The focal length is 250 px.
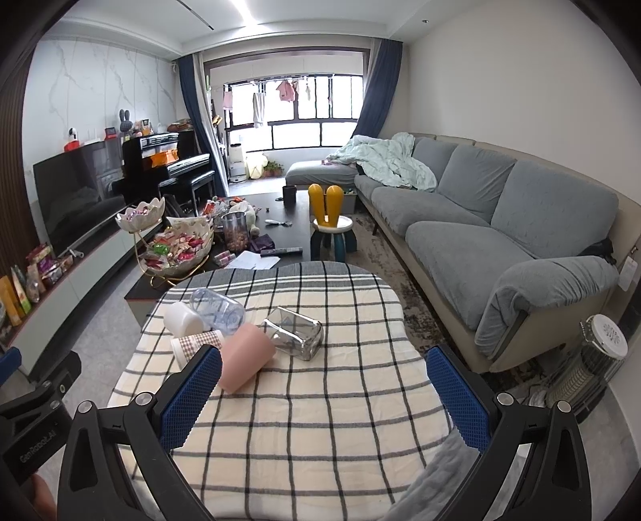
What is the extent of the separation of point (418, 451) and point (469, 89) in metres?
2.599

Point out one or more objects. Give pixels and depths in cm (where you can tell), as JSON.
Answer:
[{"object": "small heater", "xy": [589, 361]}, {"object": "plaid paper cup", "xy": [192, 345]}, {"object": "checked cloth", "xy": [321, 421], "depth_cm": 31.2}, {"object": "clear bluish cup", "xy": [220, 309]}, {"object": "smoky glass cup", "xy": [295, 333]}, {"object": "grey sofa", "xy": [501, 225], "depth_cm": 114.0}]

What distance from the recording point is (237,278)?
2.022 ft

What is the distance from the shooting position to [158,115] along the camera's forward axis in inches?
84.46

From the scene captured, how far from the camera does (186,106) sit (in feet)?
8.100

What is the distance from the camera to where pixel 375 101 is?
271.8cm

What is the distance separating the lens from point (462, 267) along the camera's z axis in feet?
2.642

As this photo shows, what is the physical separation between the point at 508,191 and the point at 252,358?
154.7 centimetres

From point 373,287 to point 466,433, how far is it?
516mm

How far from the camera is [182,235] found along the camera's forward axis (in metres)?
0.851

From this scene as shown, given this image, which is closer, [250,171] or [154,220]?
[154,220]

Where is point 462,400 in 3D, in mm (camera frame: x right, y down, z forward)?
(52, 47, 73)

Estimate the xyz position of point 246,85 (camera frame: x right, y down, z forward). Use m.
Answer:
(-1.372, -3.352, 3.230)

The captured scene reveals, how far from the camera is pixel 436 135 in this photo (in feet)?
7.305

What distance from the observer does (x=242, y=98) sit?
3.403 metres

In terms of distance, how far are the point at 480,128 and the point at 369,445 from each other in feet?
7.689

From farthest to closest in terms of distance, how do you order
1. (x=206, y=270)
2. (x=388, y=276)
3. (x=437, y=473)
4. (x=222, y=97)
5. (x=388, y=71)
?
(x=222, y=97), (x=388, y=71), (x=388, y=276), (x=206, y=270), (x=437, y=473)

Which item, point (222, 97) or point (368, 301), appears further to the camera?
point (222, 97)
